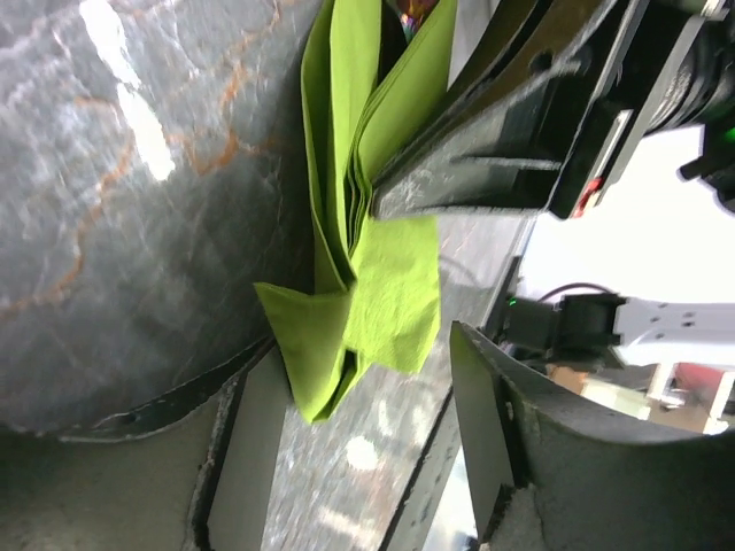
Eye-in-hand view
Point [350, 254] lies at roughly 0.166 meters from the camera.
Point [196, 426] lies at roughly 0.072 meters from the camera.
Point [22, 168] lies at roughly 0.074 meters from the camera.
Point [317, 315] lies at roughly 0.126 meters from the camera.
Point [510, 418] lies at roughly 0.083 meters from the camera.
